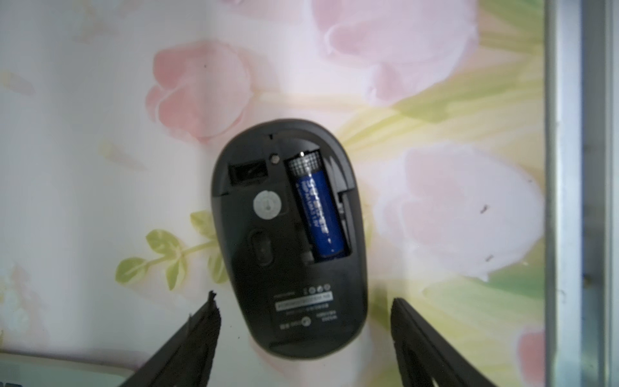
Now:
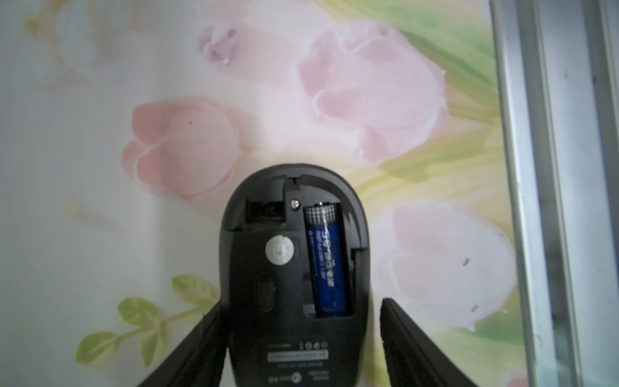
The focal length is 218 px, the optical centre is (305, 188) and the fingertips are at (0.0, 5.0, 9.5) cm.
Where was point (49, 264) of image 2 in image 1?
[92, 198]
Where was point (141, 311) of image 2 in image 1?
[165, 241]
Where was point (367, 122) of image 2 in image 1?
[382, 57]
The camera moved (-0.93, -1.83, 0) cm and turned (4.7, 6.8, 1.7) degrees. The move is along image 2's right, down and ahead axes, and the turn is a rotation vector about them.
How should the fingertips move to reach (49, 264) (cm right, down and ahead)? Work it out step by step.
Same point in image 1: (92, 198)
Lens distortion: small, but non-square pixels can throw off triangulation
Estimated depth ≈ 11.9 cm
Right of the camera ≈ -14.0 cm
Down from the camera ≈ 3.9 cm
From the fingertips = (right, down, depth) − fingertips = (-14.0, 3.9, 11.9) − (0.0, 5.0, 9.5) = (-14.0, -1.1, 2.4) cm
Would closing now pinch that exact spot? no
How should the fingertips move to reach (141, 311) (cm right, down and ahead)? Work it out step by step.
Same point in image 1: (165, 241)
Lens distortion: small, but non-square pixels can throw off triangulation
Estimated depth ≈ 11.4 cm
Right of the camera ≈ -8.6 cm
Down from the camera ≈ 6.0 cm
From the fingertips = (right, down, depth) − fingertips = (-8.6, 6.0, 11.4) − (0.0, 5.0, 9.5) = (-8.6, 1.0, 1.9) cm
Would closing now pinch that exact spot? no
